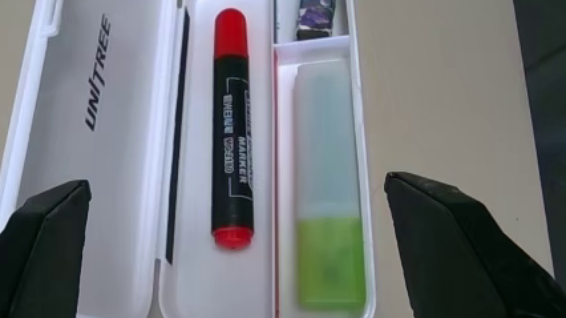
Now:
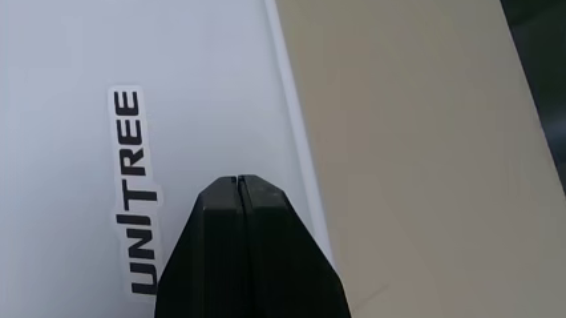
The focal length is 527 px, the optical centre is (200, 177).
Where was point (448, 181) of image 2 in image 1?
[456, 116]
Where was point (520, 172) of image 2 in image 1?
[506, 114]
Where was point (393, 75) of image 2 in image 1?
[431, 50]
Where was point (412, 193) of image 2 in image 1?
[431, 121]
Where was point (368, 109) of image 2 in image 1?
[411, 70]
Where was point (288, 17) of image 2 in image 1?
[366, 11]
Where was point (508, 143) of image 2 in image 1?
[501, 96]
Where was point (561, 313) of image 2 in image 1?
[515, 196]
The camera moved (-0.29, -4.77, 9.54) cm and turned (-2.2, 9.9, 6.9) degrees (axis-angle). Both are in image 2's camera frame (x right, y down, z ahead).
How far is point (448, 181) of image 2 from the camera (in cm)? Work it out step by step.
In image 1: (456, 116)
Lens distortion: small
Corrected for the turn = (456, 116) rotated by (2.2, -9.9, -6.9) degrees = (343, 77)
Parallax in x = 343 - 448 = -105 px
Pixels from centre = 343 - 200 = 143 px
Depth = (focal length × move right - pixels from centre × move ahead) / parallax = (527 × (-0.29) - 143 × 9.54) / (-105) = (-152.83 - 1364.22) / (-105) = -1517.05 / (-105) = 14.4 cm
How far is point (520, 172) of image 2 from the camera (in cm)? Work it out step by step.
In image 1: (506, 114)
Lens distortion: small
Corrected for the turn = (506, 114) rotated by (2.2, -9.9, -6.9) degrees = (386, 70)
Parallax in x = 386 - 520 = -134 px
Pixels from centre = 386 - 200 = 186 px
Depth = (focal length × move right - pixels from centre × move ahead) / parallax = (527 × (-0.29) - 186 × 9.54) / (-134) = (-152.83 - 1774.44) / (-134) = -1927.27 / (-134) = 14.4 cm
